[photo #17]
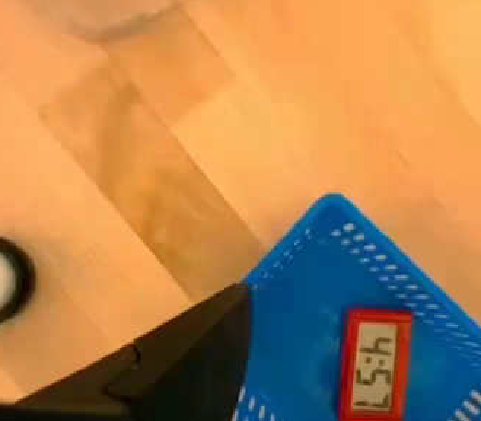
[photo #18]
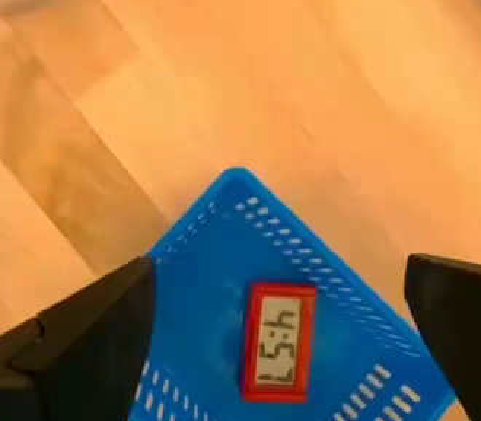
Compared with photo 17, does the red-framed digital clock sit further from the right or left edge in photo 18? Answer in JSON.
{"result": "right"}
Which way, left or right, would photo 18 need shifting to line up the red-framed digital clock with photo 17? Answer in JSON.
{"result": "right"}
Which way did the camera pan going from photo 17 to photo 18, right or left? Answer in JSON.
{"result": "right"}
